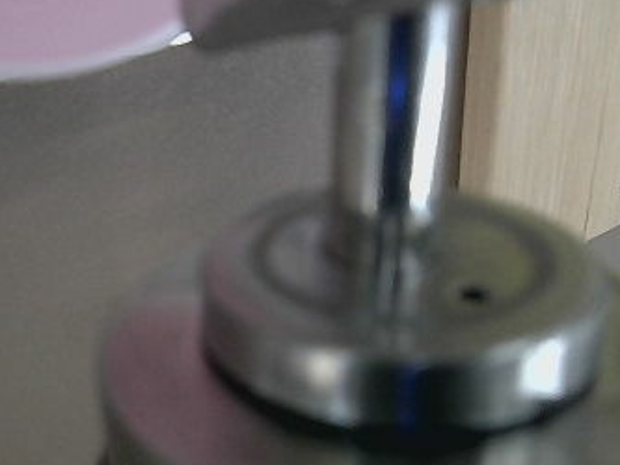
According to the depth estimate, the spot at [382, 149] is 159 millimeters from the camera.
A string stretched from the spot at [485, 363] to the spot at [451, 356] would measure 8 millimeters.
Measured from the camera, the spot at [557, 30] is 318 millimeters away.
